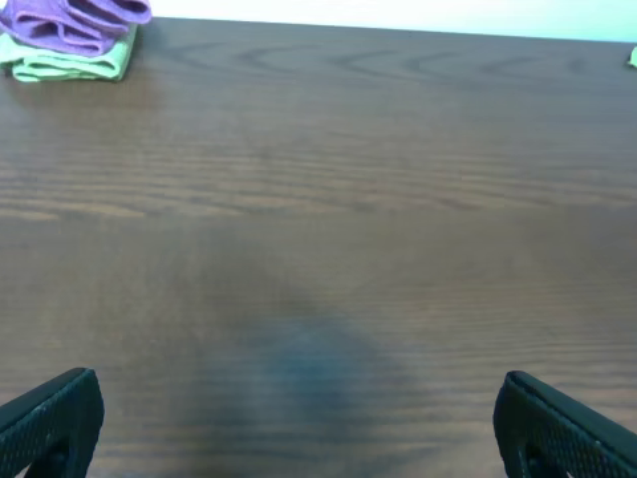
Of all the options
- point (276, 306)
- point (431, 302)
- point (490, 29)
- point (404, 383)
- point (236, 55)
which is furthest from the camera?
point (490, 29)

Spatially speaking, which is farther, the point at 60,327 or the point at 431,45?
the point at 431,45

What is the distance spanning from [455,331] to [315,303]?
0.096m

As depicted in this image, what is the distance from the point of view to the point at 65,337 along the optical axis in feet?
0.807

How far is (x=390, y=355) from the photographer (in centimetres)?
27.4

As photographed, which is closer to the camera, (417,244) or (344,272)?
(344,272)

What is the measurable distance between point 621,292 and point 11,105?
0.541 m

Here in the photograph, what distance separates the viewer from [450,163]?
0.415 m

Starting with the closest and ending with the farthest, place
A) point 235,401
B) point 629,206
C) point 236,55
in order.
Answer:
point 235,401 < point 629,206 < point 236,55

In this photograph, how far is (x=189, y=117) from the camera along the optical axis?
0.404 metres

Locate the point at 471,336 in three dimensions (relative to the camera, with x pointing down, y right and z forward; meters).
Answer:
(0.065, 0.101, 0.291)

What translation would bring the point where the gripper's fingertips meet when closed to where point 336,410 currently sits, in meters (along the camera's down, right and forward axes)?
(0.064, 0.016, 0.150)

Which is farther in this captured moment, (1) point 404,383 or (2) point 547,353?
(2) point 547,353

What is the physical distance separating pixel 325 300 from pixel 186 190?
145 mm

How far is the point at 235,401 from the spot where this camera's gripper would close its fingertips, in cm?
16.0

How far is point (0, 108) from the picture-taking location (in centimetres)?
37.4

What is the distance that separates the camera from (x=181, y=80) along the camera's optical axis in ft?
1.461

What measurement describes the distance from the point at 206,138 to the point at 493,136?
0.959 feet

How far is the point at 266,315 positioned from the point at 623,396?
0.760 feet

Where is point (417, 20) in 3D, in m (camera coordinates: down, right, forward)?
(-0.310, 0.139, 0.618)

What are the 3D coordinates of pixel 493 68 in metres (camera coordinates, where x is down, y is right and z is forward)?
(-0.220, 0.224, 0.566)

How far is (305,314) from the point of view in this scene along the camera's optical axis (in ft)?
0.928

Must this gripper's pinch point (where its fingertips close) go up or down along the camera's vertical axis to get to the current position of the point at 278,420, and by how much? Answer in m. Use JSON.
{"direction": "down", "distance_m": 0.066}

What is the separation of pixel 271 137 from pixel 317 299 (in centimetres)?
18.0

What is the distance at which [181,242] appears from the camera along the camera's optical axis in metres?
0.306

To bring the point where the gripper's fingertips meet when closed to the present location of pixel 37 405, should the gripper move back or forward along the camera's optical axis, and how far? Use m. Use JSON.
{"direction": "back", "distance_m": 0.023}

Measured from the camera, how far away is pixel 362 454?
0.232 metres
